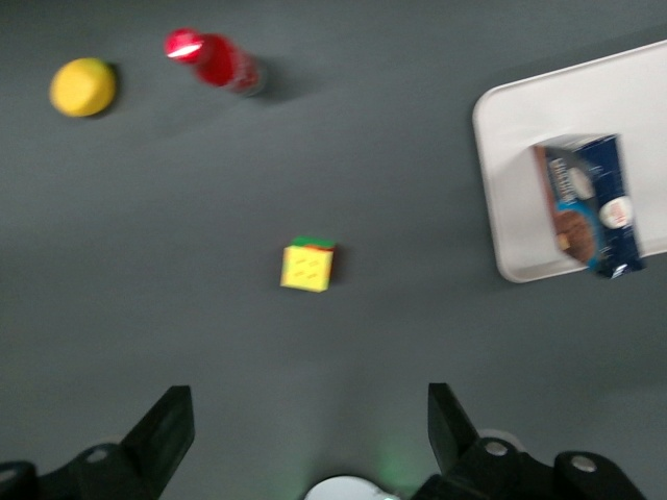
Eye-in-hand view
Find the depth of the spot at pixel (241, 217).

53.0 centimeters

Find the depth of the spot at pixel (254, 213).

53.0 centimeters

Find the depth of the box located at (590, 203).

37.0 centimeters

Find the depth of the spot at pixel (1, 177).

53.8 centimeters

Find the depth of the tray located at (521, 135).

47.5 centimeters

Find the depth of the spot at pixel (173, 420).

13.2 centimeters

